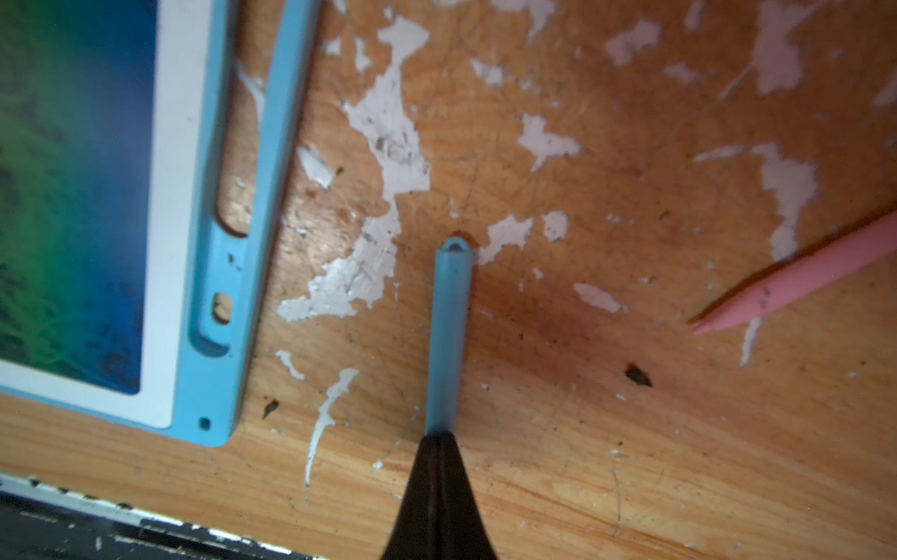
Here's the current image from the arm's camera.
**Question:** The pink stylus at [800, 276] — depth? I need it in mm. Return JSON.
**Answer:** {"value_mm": 78}

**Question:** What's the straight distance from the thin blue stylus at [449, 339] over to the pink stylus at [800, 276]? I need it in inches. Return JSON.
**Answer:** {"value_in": 3}

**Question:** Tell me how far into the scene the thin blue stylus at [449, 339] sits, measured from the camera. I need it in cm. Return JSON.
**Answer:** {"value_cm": 8}

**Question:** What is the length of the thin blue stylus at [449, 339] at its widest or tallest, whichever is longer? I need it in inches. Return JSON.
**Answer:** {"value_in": 2}

